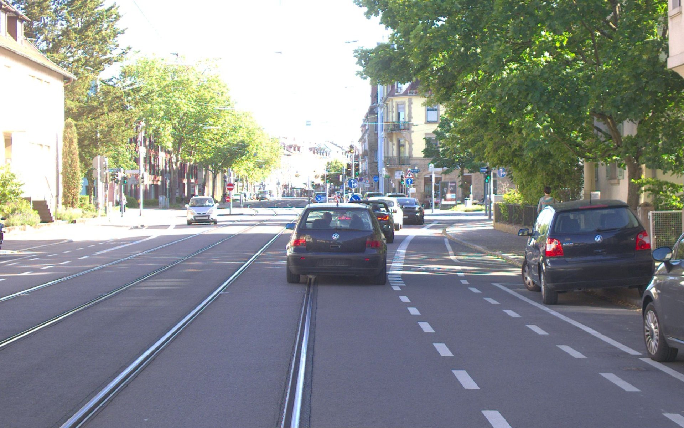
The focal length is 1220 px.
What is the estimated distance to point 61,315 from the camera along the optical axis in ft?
51.5

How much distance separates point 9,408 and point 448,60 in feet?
64.8

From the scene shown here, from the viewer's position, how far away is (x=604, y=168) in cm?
3526

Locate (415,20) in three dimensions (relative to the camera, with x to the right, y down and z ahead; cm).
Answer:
(182, -449, 2927)

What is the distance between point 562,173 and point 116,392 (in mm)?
30648

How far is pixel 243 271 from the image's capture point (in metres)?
24.1

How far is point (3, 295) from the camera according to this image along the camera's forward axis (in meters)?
18.9

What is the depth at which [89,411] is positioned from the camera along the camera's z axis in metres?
8.68

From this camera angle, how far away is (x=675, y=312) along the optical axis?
1145 centimetres

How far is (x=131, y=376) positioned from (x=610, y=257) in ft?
28.8

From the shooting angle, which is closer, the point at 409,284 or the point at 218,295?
the point at 218,295

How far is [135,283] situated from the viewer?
69.5ft

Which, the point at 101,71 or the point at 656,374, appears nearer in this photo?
the point at 656,374

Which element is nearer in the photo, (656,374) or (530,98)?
(656,374)

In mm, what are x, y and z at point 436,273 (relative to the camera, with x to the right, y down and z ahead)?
(1877, 1240, 23767)

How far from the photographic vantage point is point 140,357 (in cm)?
1144

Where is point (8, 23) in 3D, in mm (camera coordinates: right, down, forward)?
(-14810, -8255, 54575)

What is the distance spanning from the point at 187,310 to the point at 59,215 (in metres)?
40.1

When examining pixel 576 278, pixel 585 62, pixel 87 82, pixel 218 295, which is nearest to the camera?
pixel 576 278

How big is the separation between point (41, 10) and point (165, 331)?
55.0 m

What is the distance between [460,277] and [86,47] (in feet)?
155

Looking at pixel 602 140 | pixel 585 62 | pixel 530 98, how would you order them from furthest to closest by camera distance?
1. pixel 602 140
2. pixel 585 62
3. pixel 530 98

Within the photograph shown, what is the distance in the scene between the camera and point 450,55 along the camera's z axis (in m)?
26.9
